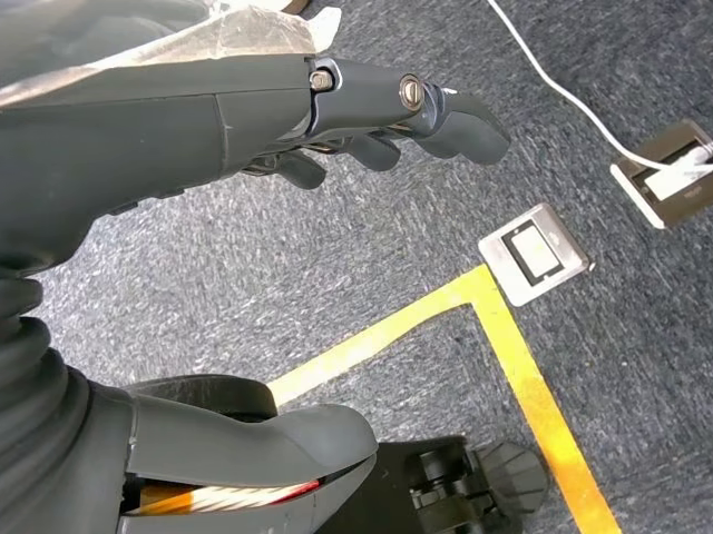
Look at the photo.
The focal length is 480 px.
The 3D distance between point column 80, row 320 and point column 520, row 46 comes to 109.6 centimeters.
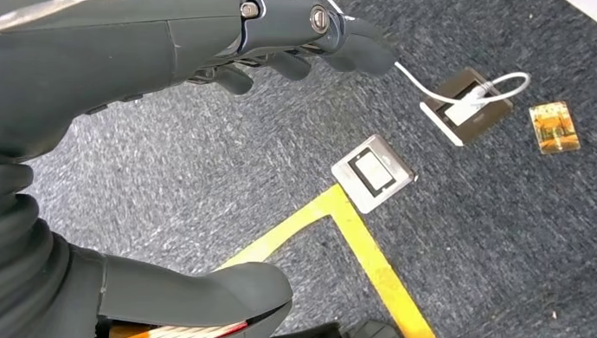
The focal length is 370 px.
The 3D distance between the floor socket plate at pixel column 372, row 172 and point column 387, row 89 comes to 18.3 centimeters.
